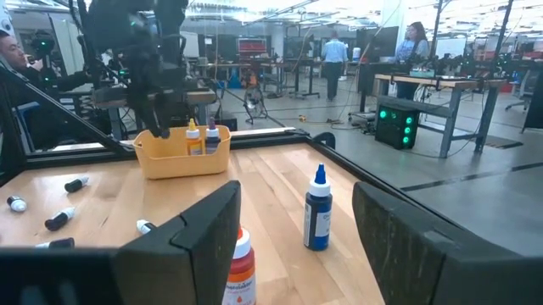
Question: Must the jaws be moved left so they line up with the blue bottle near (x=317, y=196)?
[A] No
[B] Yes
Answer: A

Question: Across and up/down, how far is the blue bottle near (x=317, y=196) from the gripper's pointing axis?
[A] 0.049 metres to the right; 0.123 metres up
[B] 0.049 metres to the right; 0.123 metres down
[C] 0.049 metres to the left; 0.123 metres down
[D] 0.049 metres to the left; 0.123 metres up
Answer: B

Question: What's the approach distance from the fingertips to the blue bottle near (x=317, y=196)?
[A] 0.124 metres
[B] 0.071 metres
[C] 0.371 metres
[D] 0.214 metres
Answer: D

